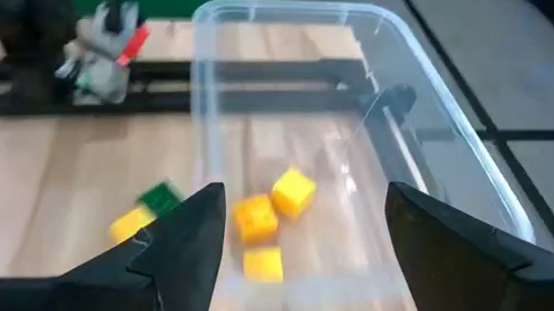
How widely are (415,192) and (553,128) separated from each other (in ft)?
7.230

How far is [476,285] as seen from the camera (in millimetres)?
68

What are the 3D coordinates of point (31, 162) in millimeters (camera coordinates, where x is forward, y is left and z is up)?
(360, 240, -6)

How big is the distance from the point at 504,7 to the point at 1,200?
3.240m

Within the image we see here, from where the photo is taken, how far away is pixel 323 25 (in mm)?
340

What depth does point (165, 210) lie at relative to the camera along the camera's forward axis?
0.322 metres

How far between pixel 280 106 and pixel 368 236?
18.6 centimetres

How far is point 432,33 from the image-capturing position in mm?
2276

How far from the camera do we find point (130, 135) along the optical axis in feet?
1.297

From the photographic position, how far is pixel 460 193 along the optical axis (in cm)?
25.4

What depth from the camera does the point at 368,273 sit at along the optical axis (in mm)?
334

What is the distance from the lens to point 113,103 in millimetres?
399

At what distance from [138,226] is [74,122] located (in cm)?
17.0

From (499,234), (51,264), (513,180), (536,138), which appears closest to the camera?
(499,234)

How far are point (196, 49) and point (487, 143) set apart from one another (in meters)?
1.780

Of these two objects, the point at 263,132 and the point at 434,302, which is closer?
the point at 434,302

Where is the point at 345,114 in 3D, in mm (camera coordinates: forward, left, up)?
(456, -85, 51)

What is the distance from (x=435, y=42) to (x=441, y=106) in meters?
2.213

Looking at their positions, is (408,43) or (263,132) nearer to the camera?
(408,43)

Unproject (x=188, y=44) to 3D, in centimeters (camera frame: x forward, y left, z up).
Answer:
(48.9, 11.9, 14.9)

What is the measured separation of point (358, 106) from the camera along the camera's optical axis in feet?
1.503

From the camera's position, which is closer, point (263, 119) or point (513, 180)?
point (263, 119)

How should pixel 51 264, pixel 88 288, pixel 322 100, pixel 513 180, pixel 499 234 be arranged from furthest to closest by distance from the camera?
pixel 513 180 → pixel 322 100 → pixel 51 264 → pixel 499 234 → pixel 88 288
